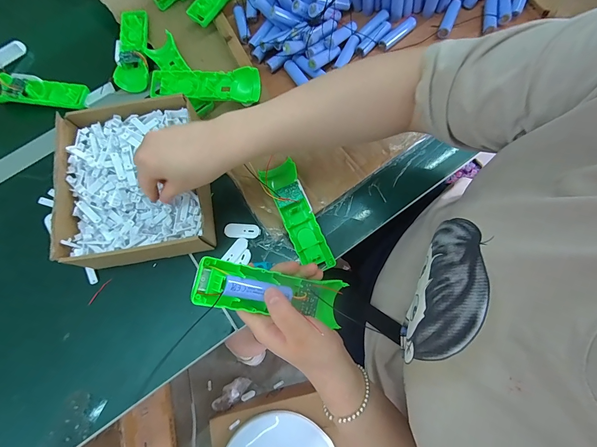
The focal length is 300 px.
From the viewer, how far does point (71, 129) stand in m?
0.419

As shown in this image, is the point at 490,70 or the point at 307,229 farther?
the point at 307,229

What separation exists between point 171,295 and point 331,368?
244 millimetres

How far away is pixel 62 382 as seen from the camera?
381mm

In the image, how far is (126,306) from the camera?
0.409m

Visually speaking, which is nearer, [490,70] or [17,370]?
[490,70]

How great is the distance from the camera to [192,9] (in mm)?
498

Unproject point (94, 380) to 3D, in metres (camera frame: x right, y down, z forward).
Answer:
(-0.260, 0.201, 0.384)

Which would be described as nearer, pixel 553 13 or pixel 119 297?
pixel 119 297

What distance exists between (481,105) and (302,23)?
1.142ft

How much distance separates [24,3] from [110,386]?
83.1cm

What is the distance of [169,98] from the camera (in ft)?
1.342

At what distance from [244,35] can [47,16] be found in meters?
0.557

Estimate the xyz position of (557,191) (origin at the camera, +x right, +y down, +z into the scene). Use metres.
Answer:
(0.182, -0.023, 0.212)

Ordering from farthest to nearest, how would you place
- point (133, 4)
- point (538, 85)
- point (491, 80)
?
1. point (133, 4)
2. point (491, 80)
3. point (538, 85)

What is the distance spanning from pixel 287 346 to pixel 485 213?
209 millimetres

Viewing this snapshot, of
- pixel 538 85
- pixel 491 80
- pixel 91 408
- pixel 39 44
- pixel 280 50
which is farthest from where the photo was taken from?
pixel 39 44

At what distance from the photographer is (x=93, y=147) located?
16.10 inches

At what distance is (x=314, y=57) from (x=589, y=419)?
18.98 inches

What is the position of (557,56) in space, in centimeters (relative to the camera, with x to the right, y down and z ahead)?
(17.8, -11.5, 20.7)

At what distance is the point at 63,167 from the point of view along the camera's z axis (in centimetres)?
39.4

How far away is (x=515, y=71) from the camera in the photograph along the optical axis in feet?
0.752

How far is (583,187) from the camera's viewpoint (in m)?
0.198
